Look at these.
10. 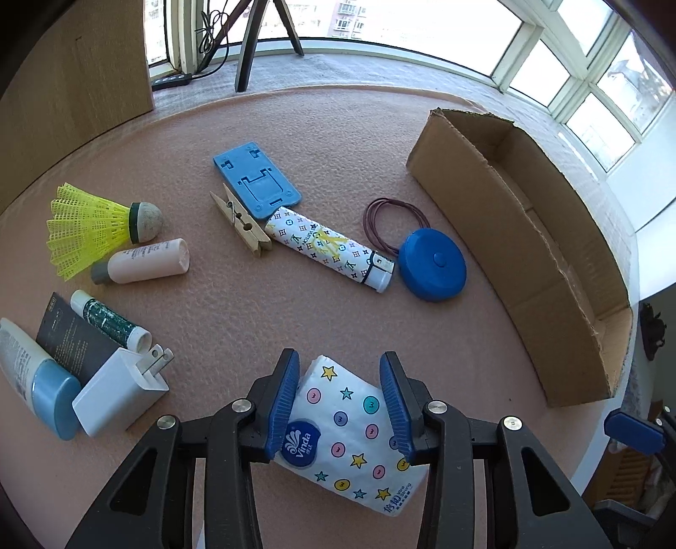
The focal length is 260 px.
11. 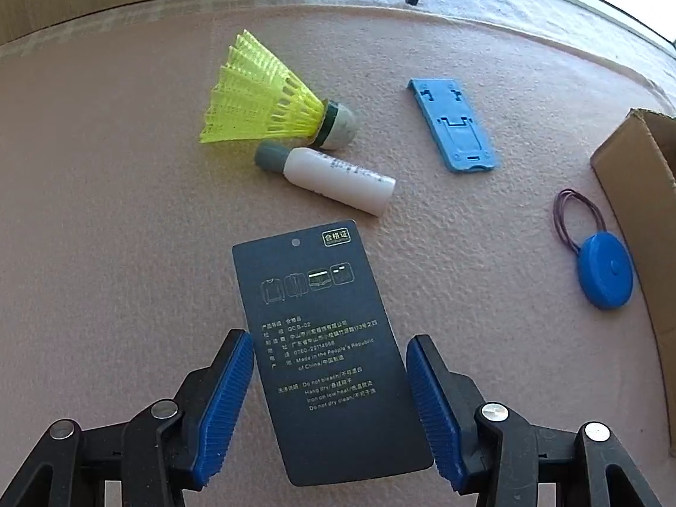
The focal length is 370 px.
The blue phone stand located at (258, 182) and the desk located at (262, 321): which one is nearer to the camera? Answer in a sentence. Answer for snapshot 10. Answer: Between the blue phone stand located at (258, 182) and the desk located at (262, 321), the one closer to the camera is the desk.
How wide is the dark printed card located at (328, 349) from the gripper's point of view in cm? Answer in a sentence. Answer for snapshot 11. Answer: To grasp the dark printed card located at (328, 349), the gripper must open about 4.9cm.
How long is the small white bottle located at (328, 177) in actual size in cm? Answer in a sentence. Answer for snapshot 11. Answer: Measured end to end, the small white bottle located at (328, 177) is approximately 7.1cm.
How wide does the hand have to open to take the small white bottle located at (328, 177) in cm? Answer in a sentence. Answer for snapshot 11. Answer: The estimated width of the small white bottle located at (328, 177) is 1.9cm.
